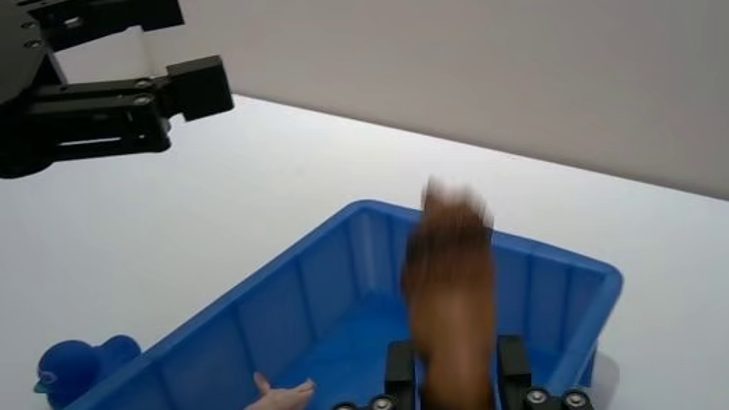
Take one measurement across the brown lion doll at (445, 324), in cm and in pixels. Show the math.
Actual size ≈ 2.5 cm
Opposite edges: (410, 324), (494, 324)
Apparent size = 494 - 410 = 84 px
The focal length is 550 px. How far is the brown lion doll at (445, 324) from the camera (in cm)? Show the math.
Distance = focal length * actual size / apparent size = 550 * 2.5 / 84 = 16.4 cm
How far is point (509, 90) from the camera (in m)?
0.536
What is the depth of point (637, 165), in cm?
51.0
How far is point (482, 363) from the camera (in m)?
0.153
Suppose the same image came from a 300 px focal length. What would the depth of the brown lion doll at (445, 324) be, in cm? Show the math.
Distance = focal length * actual size / apparent size = 300 * 2.5 / 84 = 8.9 cm
